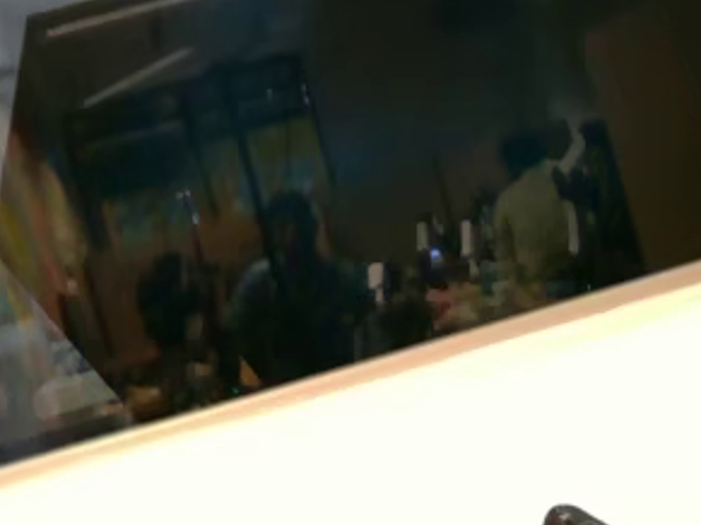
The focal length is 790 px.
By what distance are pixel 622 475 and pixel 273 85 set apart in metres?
0.514

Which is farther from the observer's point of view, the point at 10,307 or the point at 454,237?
the point at 454,237

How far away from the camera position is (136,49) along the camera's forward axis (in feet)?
2.401

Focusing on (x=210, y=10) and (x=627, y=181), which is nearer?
(x=210, y=10)

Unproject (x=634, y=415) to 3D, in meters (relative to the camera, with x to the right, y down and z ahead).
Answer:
(0.273, 0.151, 0.828)

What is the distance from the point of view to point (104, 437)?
73.4 cm

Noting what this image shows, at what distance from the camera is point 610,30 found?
840 millimetres

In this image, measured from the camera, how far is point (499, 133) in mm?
816

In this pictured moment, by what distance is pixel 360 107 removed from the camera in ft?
2.567

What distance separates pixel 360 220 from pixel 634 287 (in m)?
0.288

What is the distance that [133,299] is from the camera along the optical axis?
2.419ft

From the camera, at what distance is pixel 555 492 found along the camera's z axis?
31.81 inches

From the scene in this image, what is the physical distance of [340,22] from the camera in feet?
2.547

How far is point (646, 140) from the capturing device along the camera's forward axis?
851 mm

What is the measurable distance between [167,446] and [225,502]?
3.02 inches

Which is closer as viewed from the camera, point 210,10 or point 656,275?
point 210,10

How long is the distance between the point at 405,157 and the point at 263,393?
0.271m

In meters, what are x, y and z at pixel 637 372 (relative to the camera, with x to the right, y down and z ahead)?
(0.275, 0.108, 0.829)

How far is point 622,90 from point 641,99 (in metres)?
0.022

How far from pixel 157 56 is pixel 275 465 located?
1.345 feet

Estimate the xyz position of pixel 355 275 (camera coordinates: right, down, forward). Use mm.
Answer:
(1, 13, 786)
